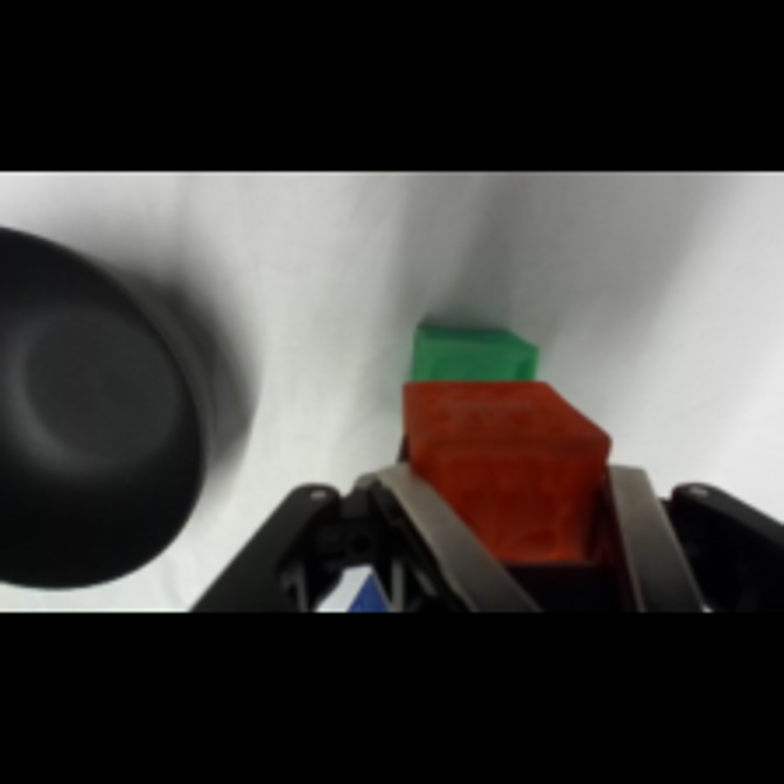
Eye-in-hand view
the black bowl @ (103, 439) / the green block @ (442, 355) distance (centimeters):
21.7
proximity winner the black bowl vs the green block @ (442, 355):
green block
